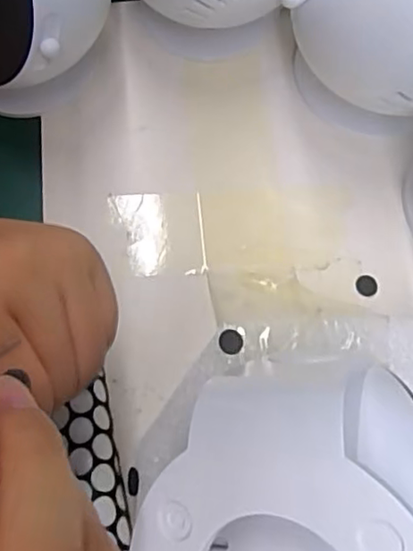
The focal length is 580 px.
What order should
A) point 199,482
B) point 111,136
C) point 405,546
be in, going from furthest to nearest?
point 111,136
point 199,482
point 405,546

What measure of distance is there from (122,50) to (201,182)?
0.097 m

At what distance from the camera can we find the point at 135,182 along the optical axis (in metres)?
0.313

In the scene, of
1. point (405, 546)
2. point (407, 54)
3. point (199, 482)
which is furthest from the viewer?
point (407, 54)

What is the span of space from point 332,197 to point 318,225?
0.75 inches

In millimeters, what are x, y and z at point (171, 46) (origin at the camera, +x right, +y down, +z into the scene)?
(-21, -139, 333)

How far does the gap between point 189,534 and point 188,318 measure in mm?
127

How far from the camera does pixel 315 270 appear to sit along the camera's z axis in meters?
0.307

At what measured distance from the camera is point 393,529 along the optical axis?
0.156m

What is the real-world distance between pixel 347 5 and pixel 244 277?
0.138 metres

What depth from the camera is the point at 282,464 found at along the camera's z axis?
0.549 feet

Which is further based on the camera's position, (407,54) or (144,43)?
(144,43)

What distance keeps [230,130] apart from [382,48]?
10.3cm

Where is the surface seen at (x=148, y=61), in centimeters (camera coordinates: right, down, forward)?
(-3.4, -12.9, 32.9)

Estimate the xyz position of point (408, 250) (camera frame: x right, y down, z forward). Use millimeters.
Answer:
(103, -15, 313)

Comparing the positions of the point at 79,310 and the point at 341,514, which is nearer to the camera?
the point at 341,514

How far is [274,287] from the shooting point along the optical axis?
11.89 inches

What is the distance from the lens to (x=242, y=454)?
0.564ft

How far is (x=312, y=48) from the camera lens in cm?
26.8

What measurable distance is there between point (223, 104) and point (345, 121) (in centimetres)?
6.9

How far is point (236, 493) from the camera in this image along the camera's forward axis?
172 mm

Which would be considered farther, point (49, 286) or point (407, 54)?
point (407, 54)

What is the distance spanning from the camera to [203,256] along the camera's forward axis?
305 mm
